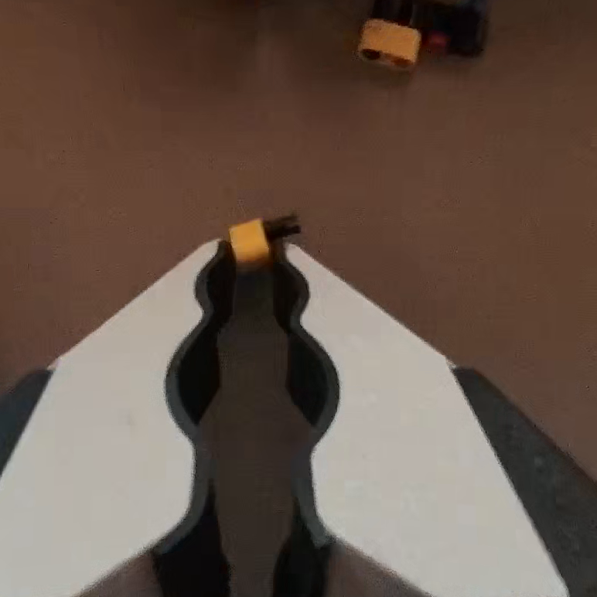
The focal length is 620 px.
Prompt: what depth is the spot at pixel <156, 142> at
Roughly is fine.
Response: 16 cm

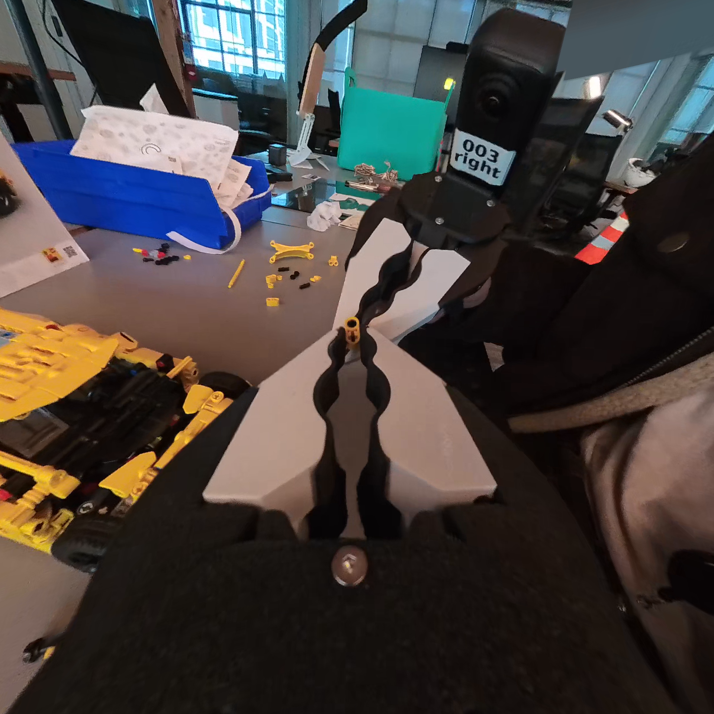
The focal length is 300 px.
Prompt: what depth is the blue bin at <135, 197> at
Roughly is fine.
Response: 44 cm

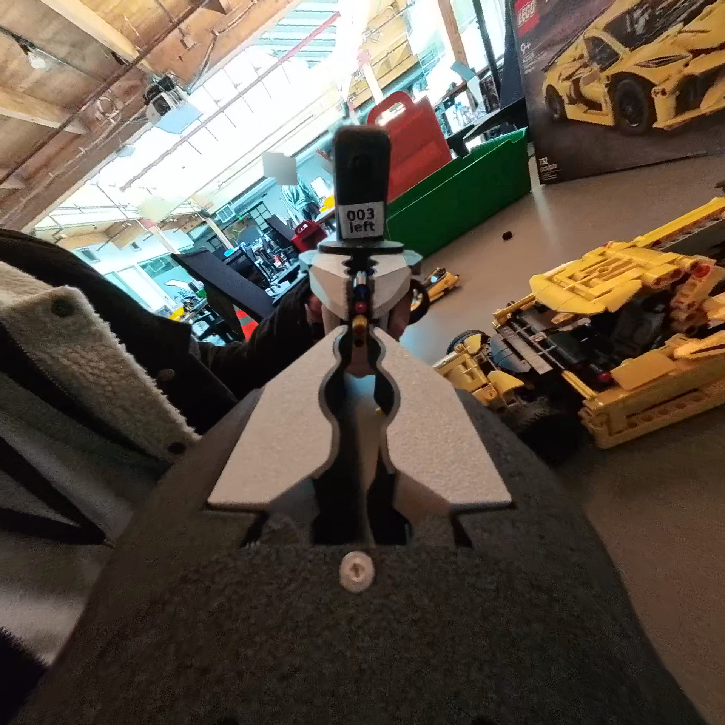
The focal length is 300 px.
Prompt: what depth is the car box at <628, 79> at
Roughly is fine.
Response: 37 cm

